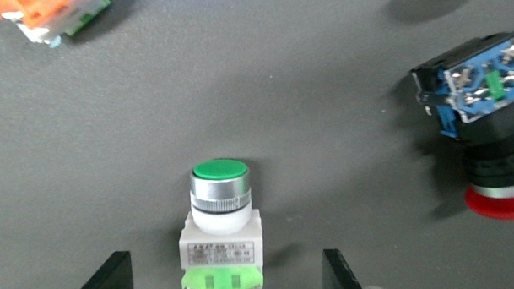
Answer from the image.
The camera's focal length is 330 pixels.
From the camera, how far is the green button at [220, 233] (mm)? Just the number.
145
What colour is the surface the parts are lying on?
Grey.
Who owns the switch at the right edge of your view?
I can't tell that from the photo.
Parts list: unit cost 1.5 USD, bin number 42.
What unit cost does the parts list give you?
1.5 USD.
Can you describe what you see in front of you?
A few push-button switches with contact blocks are lying on a plain grey surface. One stands near the bottom centre with its cap facing up the image, another is at the right edge, and part of an orange, white and green item shows in the top left corner. Two dark gripper fingertips appear along the bottom edge.
